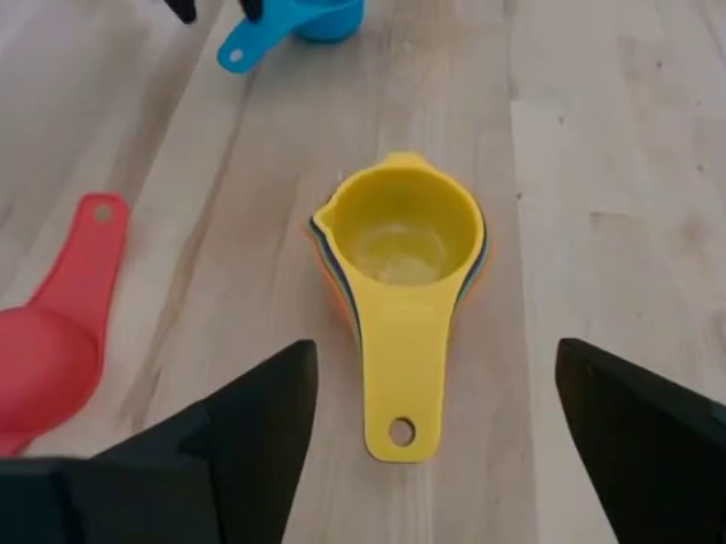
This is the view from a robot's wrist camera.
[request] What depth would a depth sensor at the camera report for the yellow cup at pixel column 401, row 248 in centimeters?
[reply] Estimated at 25.6 centimetres.
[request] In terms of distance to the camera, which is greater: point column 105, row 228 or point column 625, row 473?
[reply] Looks like point column 105, row 228.
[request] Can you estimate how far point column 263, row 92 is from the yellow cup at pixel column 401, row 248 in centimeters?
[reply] 17.3 centimetres or so.
